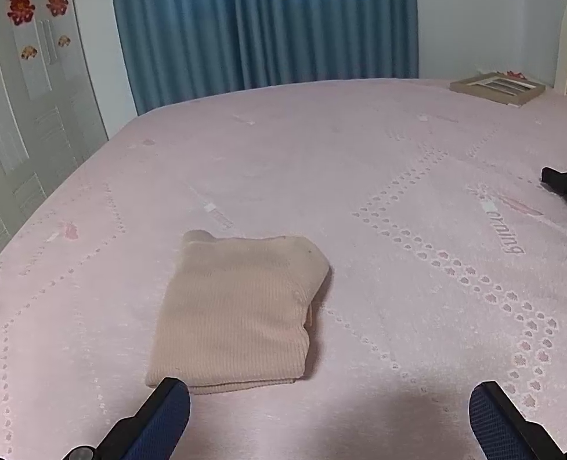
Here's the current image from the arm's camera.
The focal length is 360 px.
**Question:** What distance is there between the surface at (382,157) and the shallow box seen at (497,86)?
**Answer:** 97.8cm

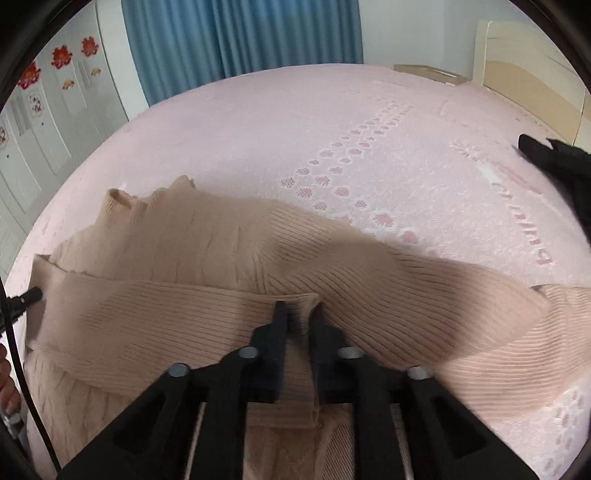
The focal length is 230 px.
**Question:** What distance is there between the pink bedspread seen at (258,122) and the sweater seen at (207,258)?
**Answer:** 28.3cm

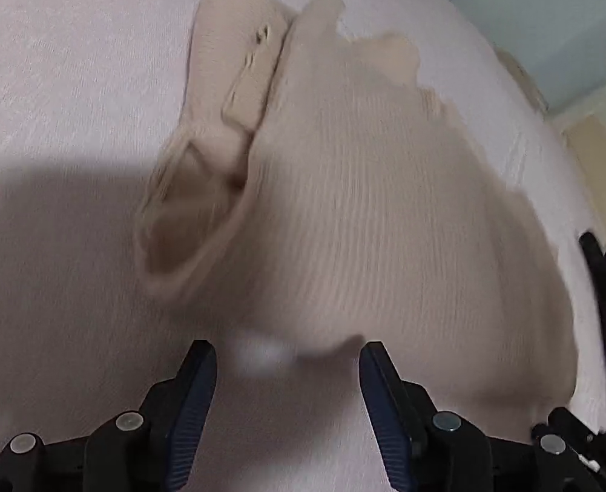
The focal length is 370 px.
**Question:** What distance is there between the beige ribbed garment seen at (354,211) and the surface at (485,84)?
**Answer:** 69.4cm

